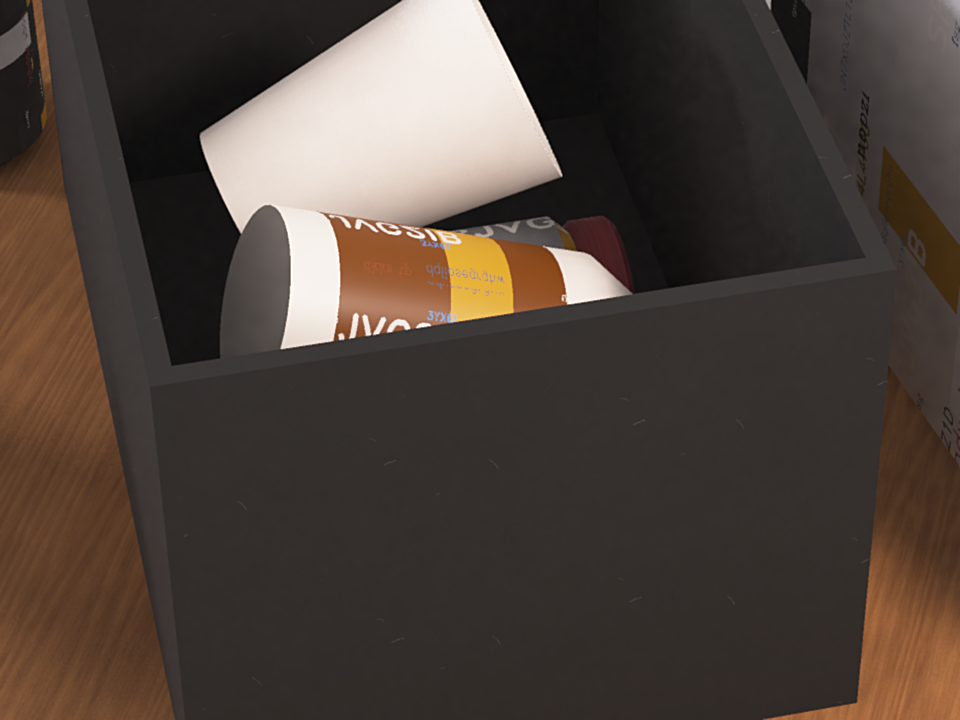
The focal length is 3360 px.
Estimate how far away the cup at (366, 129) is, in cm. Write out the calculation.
True size ≈ 6.0 cm
Endpoints: (331, 47), (409, 225)
Size in the image = √((409 − 331)² + (225 − 47)²) = 194 px
Depth = focal length × true size ÷ size in the image = 3360 × 6.0 ÷ 194 = 103.9 cm
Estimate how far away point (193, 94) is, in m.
1.170
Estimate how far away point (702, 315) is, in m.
0.886
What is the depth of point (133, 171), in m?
1.186
